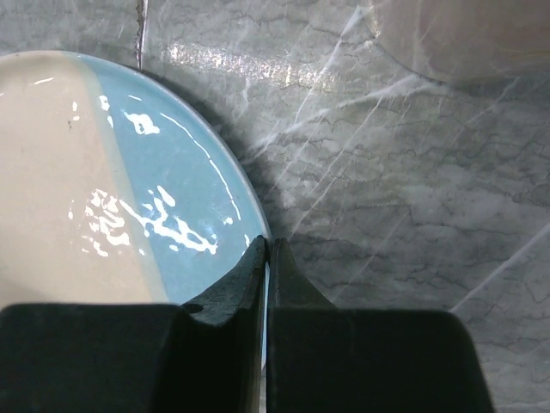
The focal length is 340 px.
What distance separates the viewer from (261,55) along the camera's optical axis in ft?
0.458

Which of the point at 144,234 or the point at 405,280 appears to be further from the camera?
the point at 144,234

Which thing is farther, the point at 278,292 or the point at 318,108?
the point at 318,108

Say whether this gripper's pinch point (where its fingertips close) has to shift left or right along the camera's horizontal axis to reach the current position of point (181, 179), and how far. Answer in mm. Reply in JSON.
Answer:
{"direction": "left", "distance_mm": 40}

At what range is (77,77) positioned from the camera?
0.511 ft

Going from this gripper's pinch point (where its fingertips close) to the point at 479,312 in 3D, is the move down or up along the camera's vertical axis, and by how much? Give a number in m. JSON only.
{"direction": "down", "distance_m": 0.027}

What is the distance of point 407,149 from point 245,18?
0.085m

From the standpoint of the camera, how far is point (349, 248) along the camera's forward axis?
15.0 centimetres

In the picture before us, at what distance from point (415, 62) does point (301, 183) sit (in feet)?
0.211

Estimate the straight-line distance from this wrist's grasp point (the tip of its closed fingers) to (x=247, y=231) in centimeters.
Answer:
1.3

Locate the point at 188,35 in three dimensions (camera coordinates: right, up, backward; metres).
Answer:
(-0.040, 0.073, -0.145)

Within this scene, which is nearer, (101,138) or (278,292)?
(278,292)

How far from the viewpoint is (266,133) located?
0.483ft

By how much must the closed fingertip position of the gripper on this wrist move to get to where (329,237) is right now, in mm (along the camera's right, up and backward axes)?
(27, 4, -2)

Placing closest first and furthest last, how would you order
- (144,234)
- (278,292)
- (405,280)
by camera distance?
(278,292) < (405,280) < (144,234)

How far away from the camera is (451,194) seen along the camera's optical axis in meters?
0.133

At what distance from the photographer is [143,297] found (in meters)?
0.179

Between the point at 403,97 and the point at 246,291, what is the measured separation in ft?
0.310

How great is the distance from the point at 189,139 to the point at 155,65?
39 millimetres

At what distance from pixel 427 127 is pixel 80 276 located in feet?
0.624

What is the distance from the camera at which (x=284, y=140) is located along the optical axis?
5.74 inches

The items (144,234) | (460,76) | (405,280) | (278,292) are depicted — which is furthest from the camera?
(144,234)

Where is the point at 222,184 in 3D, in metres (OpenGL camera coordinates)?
(-0.026, 0.009, -0.150)

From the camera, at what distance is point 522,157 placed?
0.405 ft

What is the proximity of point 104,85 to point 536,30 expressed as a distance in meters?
0.171

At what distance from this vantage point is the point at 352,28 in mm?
128

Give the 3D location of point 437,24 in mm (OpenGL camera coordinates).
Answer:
(55, 64, -118)
